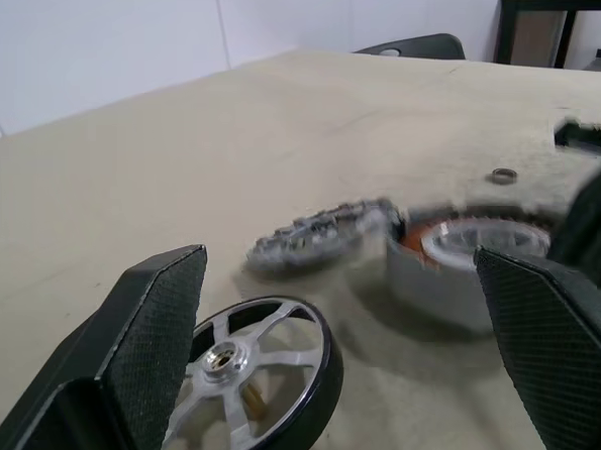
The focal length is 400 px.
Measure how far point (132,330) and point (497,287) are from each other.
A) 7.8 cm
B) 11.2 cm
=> A)
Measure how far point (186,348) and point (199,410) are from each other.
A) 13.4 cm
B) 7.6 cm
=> B)
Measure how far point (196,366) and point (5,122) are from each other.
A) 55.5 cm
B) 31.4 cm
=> A)
